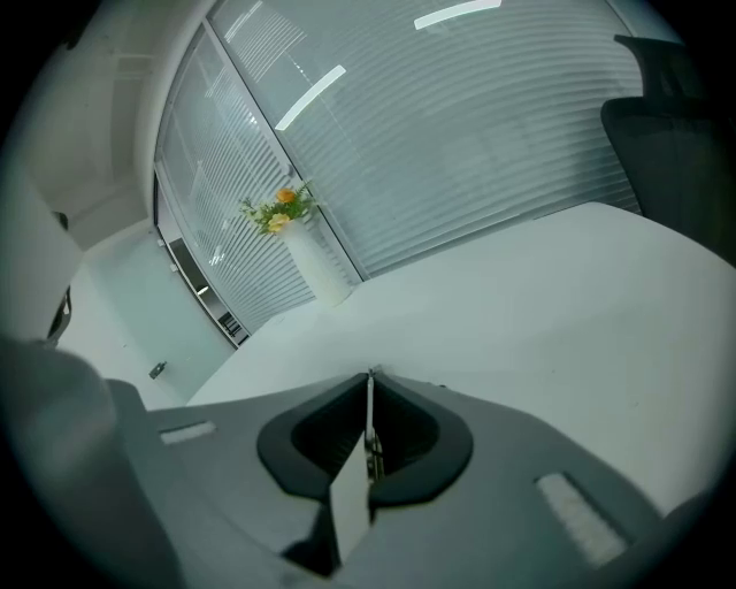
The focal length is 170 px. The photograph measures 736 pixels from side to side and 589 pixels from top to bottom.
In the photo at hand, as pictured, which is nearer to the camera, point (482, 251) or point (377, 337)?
point (377, 337)

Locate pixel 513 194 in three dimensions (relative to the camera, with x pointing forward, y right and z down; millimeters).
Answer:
(287, 318, -213)

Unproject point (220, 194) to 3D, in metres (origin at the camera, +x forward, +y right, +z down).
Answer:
(0.549, -0.639, -0.414)

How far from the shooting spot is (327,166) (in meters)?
0.38

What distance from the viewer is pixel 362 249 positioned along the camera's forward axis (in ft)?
1.58

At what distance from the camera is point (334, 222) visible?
1.521 ft

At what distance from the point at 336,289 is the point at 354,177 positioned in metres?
0.29

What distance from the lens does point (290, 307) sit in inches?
29.23

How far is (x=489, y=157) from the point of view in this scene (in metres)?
0.27

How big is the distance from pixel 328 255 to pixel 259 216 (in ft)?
0.71

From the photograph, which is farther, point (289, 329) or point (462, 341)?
point (289, 329)

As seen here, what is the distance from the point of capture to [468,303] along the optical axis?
0.22 m

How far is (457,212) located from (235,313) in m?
1.37

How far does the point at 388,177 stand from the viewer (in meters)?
0.36

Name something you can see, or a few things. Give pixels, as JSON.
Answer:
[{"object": "pale strip", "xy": [351, 497]}]

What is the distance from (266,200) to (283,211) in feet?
0.68

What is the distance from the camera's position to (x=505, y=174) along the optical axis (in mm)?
273
